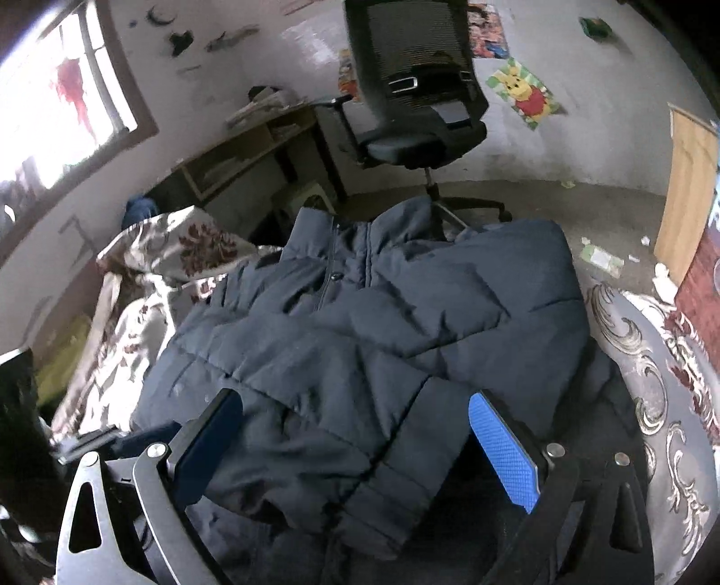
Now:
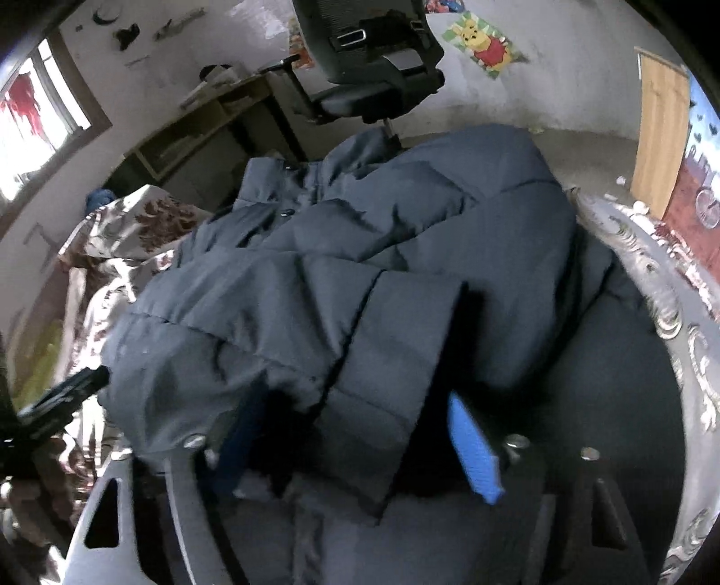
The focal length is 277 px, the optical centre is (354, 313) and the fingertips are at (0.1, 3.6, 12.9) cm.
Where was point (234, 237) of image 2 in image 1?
[285, 291]
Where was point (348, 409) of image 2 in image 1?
[389, 478]
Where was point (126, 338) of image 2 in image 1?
[181, 376]
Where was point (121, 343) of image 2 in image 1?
[176, 381]
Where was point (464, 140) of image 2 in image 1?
[506, 242]
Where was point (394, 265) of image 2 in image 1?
[437, 367]
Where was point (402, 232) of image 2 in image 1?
[446, 338]
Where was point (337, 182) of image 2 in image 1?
[386, 255]
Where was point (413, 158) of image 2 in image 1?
[461, 258]
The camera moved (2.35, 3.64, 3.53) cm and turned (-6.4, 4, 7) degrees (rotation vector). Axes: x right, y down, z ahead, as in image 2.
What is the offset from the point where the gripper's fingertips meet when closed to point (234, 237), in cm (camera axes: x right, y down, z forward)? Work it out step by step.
In image 1: (285, 291)
Lens distortion: too large to triangulate
Depth by eye ≈ 29.8 cm
Right of the camera ≈ -14.3 cm
Down from the camera ≈ -9.1 cm
From the fingertips = (right, down, depth) − fingertips = (-14.3, -9.1, 29.8) − (0.1, 3.6, 12.9) = (-14.4, -12.7, 16.9) cm
If I closed now, would that point be between the fingertips? no
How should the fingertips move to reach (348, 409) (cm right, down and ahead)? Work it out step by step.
In image 1: (389, 478)
Lens distortion: too large to triangulate
Depth by eye ≈ 10.4 cm
Right of the camera ≈ -0.2 cm
Down from the camera ≈ 3.8 cm
From the fingertips = (right, down, depth) − fingertips = (-0.2, 3.8, 10.4) − (0.1, 3.6, 12.9) = (-0.3, 0.2, -2.5) cm
If I closed now, would that point be between the fingertips? yes
